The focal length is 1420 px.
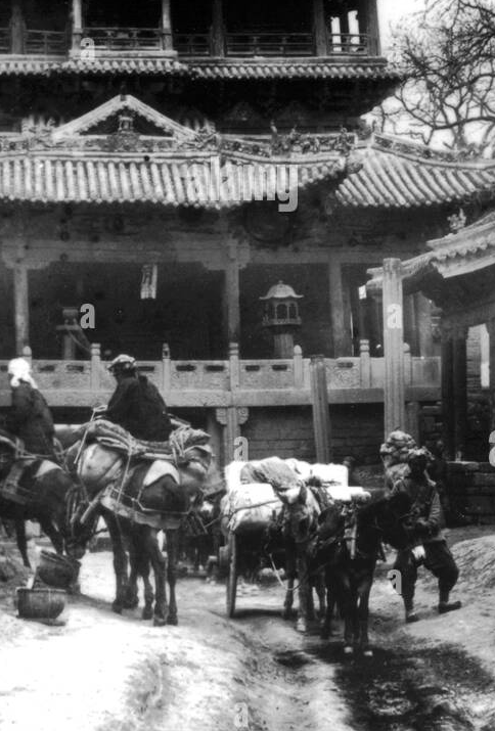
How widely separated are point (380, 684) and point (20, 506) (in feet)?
13.8

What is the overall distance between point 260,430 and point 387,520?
31.2ft

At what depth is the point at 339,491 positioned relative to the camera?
14.5m

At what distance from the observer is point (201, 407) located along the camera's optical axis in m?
21.8

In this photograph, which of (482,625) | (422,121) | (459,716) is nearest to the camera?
(459,716)

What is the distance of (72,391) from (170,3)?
13.2 metres

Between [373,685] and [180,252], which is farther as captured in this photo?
[180,252]

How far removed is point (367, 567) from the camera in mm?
12629

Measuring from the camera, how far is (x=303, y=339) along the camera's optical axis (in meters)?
26.0

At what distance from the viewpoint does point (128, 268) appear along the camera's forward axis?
2395 centimetres

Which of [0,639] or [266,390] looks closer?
[0,639]

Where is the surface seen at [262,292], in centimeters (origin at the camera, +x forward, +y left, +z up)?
(2580, -27, 132)

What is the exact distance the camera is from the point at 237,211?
75.5ft

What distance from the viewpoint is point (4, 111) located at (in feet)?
98.1

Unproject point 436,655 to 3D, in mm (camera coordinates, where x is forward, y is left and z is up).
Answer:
(12110, -1566, -2398)

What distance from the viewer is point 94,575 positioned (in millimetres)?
15728

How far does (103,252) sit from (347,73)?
9.60 metres

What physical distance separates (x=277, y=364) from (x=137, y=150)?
4.42 metres

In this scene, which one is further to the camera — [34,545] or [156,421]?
[34,545]

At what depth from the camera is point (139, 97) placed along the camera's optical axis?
96.1 ft

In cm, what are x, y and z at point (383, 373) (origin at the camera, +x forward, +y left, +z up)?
(2306, -218, -13)

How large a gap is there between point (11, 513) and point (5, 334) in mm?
9258

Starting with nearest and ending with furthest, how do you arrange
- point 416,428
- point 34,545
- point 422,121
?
point 34,545 → point 416,428 → point 422,121
